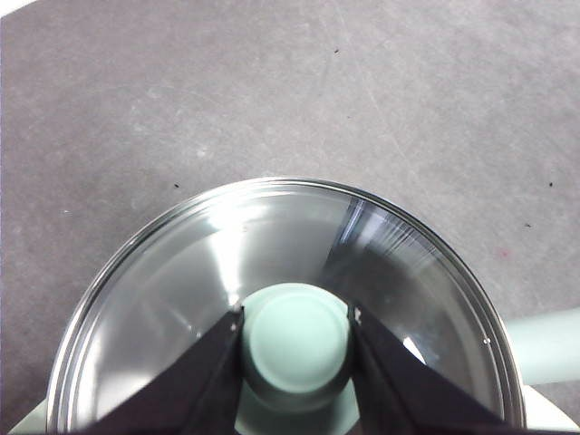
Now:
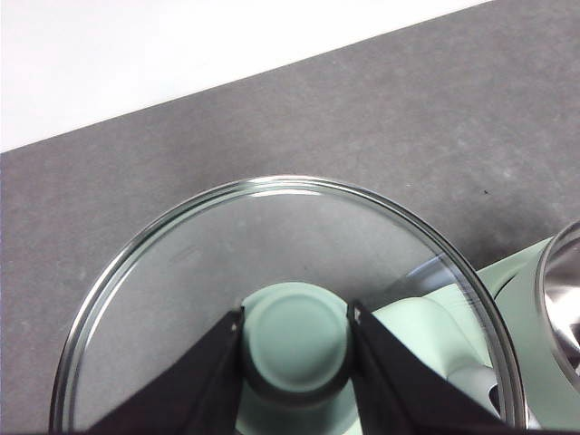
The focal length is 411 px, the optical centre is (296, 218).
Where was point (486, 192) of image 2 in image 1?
[176, 186]
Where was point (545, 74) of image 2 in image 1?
[236, 11]
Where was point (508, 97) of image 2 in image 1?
[194, 51]
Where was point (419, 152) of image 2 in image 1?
[79, 158]
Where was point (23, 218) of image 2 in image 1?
out of view
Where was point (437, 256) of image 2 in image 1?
moved
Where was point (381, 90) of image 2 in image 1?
[21, 85]
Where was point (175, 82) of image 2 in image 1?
out of view
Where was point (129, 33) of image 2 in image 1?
out of view
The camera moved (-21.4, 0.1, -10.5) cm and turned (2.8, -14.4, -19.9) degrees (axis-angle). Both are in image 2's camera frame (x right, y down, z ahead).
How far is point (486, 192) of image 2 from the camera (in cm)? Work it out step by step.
Match in image 1: (176, 186)
Lens distortion: small
Corrected for the turn = (176, 186) rotated by (-2.8, 14.4, 19.9) degrees = (295, 187)
Shift in x = 295 − 486 = -191 px
Pixels from centre = 295 − 296 = -1 px
Depth = (focal length × move right − pixels from centre × move ahead) ÷ shift = (411 × (-21.4) − (-1) × (-10.5)) ÷ (-191) = (-8795.4 − 10.5) ÷ (-191) = -8805.9 ÷ (-191) = 46.1 cm
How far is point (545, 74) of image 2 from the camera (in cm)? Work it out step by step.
Match in image 1: (236, 11)
Lens distortion: small
Corrected for the turn = (236, 11) rotated by (-2.8, 14.4, 19.9) degrees = (408, 42)
Shift in x = 408 − 545 = -137 px
Pixels from centre = 408 − 296 = 112 px
Depth = (focal length × move right − pixels from centre × move ahead) ÷ shift = (411 × (-21.4) − 112 × (-10.5)) ÷ (-137) = (-8795.4 − (-1176)) ÷ (-137) = -7619.4 ÷ (-137) = 55.6 cm
